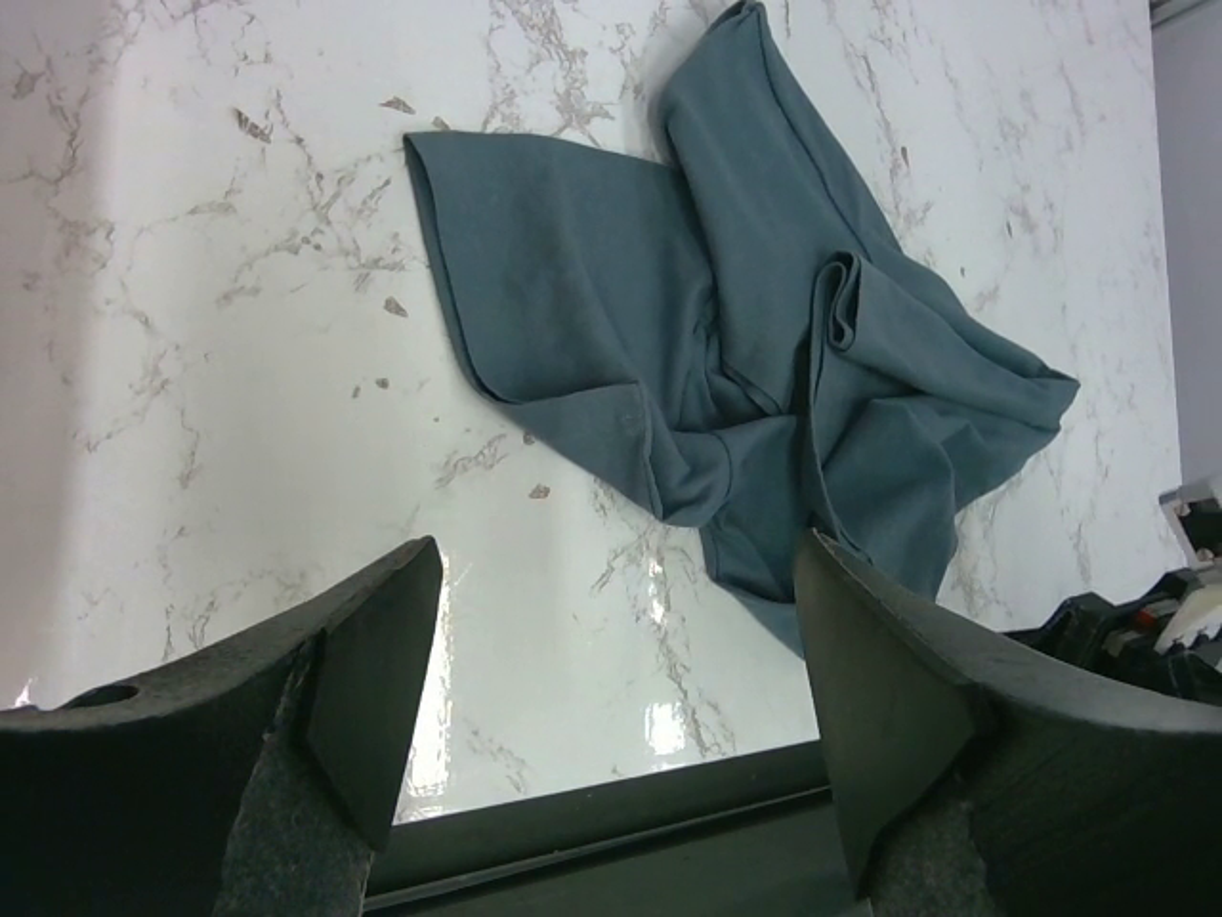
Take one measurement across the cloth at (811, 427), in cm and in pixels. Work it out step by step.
Physical size ~ 31.5 cm
Edge pixels: (574, 143), (940, 582)
Apparent size = sqrt((940 - 574)**2 + (582 - 143)**2) = 572 px
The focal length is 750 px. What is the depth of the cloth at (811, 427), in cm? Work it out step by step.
Distance = focal length * physical size / apparent size = 750 * 31.5 / 572 = 41.3 cm
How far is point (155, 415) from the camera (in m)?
0.271
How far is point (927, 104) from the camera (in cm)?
53.9
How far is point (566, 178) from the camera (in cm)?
36.6
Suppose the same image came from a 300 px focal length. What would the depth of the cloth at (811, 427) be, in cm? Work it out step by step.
Distance = focal length * physical size / apparent size = 300 * 31.5 / 572 = 16.5 cm
